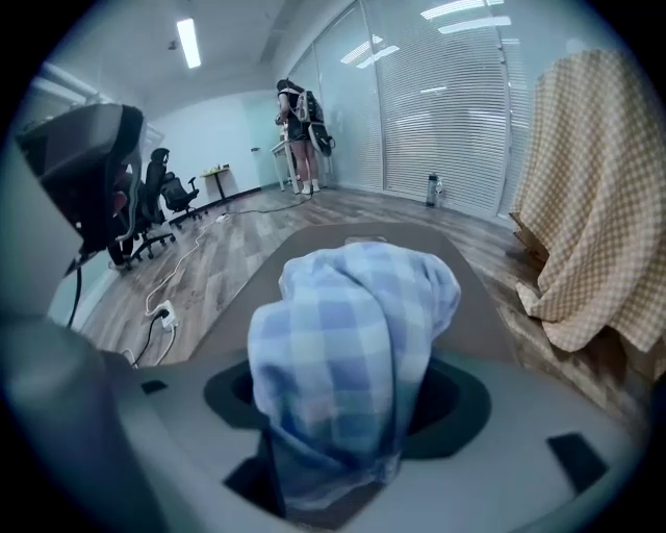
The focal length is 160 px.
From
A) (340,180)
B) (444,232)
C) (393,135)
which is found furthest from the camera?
(340,180)

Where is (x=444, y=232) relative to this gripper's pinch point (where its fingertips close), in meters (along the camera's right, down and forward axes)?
(0.568, -0.226, 0.607)

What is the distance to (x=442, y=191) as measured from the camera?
103.1cm

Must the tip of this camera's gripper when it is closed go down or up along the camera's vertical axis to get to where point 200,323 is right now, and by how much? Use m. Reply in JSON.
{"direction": "down", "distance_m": 0.135}

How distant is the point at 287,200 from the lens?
1.846 m

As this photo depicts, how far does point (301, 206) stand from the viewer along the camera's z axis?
4.789 feet

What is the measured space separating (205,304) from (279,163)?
3.328 metres

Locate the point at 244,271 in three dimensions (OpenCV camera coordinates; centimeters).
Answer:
(-40.3, 2.2, 62.9)

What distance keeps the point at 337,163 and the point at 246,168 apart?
250.9 centimetres

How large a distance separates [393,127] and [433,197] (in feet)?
2.438

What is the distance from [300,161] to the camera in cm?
182.1

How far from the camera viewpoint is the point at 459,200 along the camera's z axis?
0.953 metres

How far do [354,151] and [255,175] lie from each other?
9.177 feet

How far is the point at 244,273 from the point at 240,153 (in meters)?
3.845

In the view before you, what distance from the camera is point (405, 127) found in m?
1.015

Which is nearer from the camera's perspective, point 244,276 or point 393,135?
point 244,276

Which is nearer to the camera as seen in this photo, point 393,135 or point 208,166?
point 393,135

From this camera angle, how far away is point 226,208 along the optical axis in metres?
2.202

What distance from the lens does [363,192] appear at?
68.06 inches

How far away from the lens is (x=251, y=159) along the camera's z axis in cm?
300.3

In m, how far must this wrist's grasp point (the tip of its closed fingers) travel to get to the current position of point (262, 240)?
0.901

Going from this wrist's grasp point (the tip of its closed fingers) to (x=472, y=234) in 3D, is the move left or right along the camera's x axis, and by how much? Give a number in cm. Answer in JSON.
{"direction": "right", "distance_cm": 73.0}

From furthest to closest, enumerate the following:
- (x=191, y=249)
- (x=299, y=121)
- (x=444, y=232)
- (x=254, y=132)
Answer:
(x=254, y=132), (x=299, y=121), (x=191, y=249), (x=444, y=232)

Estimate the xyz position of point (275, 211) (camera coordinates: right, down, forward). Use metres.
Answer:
(-0.594, -0.527, 1.427)

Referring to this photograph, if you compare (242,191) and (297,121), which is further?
(242,191)

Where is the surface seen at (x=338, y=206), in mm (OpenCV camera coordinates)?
(19, -507, 1293)

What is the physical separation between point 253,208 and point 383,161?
5.194ft
